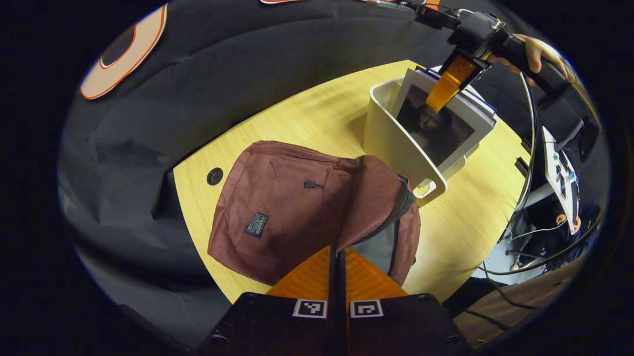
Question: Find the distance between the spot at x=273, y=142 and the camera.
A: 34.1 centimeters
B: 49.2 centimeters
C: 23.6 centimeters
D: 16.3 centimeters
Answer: A

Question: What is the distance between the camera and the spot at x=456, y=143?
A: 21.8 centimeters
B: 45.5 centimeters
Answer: A

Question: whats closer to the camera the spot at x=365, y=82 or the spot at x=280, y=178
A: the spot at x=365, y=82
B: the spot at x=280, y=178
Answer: B

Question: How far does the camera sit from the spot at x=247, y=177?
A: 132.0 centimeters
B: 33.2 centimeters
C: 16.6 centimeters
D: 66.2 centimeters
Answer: B

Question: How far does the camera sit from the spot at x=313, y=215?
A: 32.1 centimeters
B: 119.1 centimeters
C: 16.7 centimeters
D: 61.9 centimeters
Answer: A

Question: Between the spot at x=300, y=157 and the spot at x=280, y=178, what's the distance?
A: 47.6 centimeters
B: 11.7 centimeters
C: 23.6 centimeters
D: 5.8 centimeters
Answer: D

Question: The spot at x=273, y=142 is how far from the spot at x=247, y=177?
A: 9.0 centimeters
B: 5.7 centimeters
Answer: A

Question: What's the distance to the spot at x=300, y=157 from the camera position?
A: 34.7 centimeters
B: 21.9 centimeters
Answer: A

